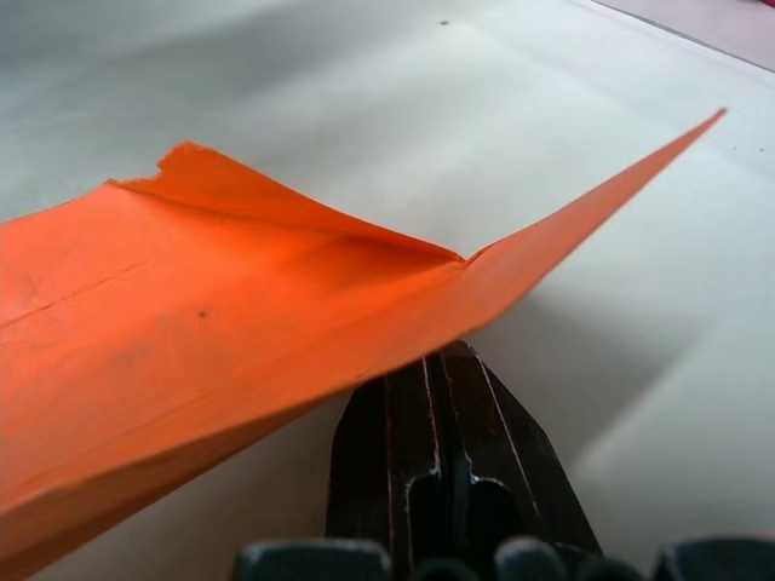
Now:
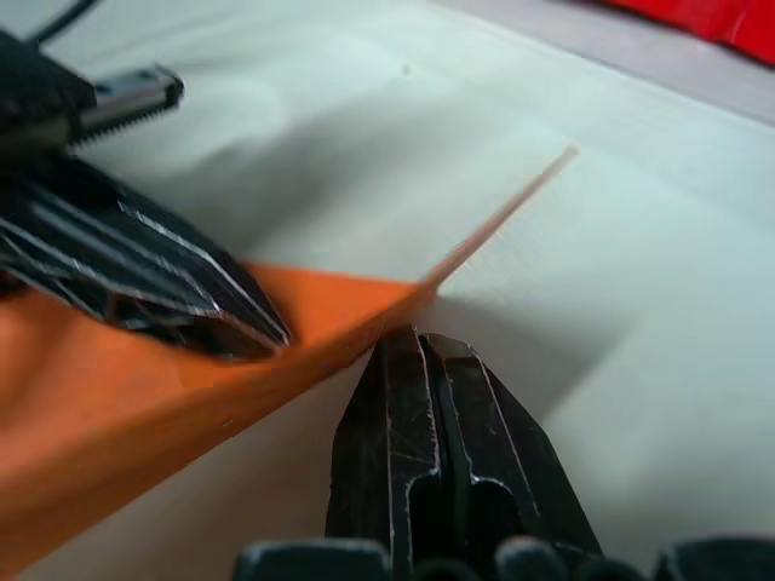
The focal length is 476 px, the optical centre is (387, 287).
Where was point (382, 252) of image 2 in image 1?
[404, 224]
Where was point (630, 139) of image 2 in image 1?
[691, 116]
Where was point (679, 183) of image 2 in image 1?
[748, 168]
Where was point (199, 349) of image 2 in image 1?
moved
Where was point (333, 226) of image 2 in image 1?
[351, 192]
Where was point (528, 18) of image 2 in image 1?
out of view
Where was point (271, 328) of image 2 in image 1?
moved
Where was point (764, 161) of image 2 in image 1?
out of view
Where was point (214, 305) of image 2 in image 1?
moved
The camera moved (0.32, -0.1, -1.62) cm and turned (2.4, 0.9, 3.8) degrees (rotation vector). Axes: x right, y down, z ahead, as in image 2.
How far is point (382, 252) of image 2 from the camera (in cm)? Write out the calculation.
Match in image 1: (404, 224)
Lens distortion: small
Corrected for the turn = (404, 224) rotated by (-2.4, -0.9, -3.8) degrees = (393, 243)
Disparity in x = 393 - 382 = 11 px
Pixels from centre = 393 - 387 = 6 px
Depth = (focal length · move right - pixels from centre · move ahead) / disparity = (476 · 0.32 - 6 · (-1.62)) / 11 = (152.32 - (-9.72)) / 11 = 162.04 / 11 = 14.7 cm
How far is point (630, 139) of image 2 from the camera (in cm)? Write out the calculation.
Match in image 1: (691, 116)
Lens distortion: small
Corrected for the turn = (691, 116) rotated by (-2.4, -0.9, -3.8) degrees = (665, 121)
Disparity in x = 665 - 630 = 35 px
Pixels from centre = 665 - 387 = 278 px
Depth = (focal length · move right - pixels from centre · move ahead) / disparity = (476 · 0.32 - 278 · (-1.62)) / 35 = (152.32 - (-450.36)) / 35 = 602.68 / 35 = 17.2 cm
